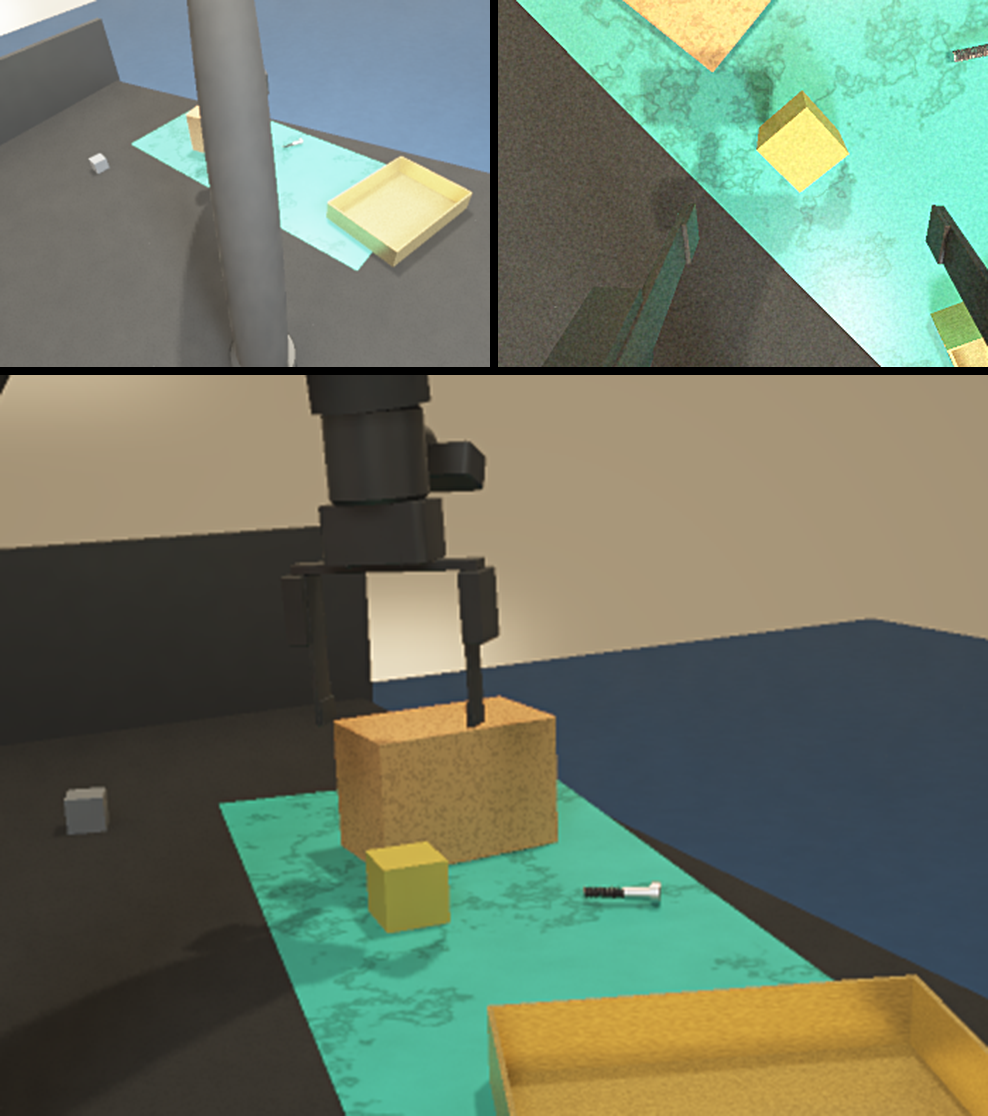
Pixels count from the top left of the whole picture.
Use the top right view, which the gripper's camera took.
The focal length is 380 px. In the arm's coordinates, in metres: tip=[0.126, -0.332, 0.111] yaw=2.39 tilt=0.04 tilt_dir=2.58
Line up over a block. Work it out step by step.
Block: pixel (800, 142)
Spot straight below the gripper: (799, 144)
Gap right in the picture ~ 0.000 m
Gap up in the picture ~ 0.001 m
Picture right, in the arm's axes = (cos(yaw), sin(yaw)) = (cos(2.39), sin(2.39)) = (-0.731, 0.683)
Picture up, in the arm's axes = (-sin(yaw), cos(yaw)) = (-0.683, -0.731)
Move = gap right * picture right + gap up * picture up = 0.000 * (-0.731, 0.683) + 0.001 * (-0.683, -0.731) = (-0.001, -0.001) m
New position = tip + move = (0.126, -0.332) + (-0.001, -0.001) = (0.125, -0.333) m
Distance to move = sqrt((-0.001)**2 + (-0.001)**2) = 0.001 m
Lined up already (within 0.02 m)? 0.001 < 0.02, so yes
